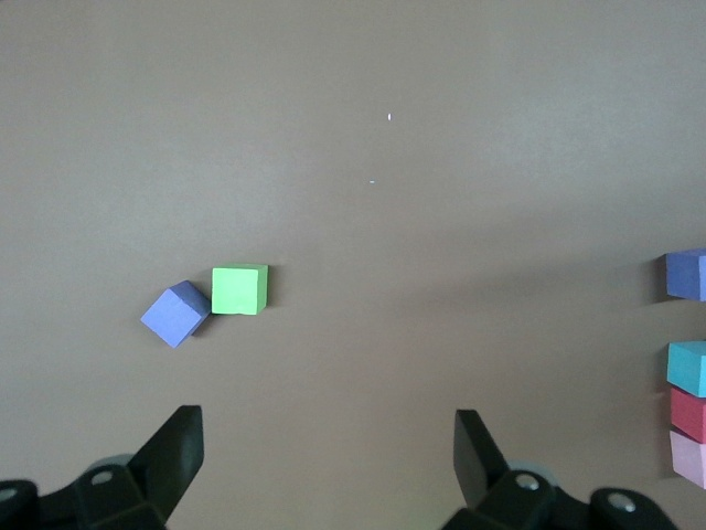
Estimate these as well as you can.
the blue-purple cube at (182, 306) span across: 78 mm
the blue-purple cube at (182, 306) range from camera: 563 mm
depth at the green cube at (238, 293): 561 mm
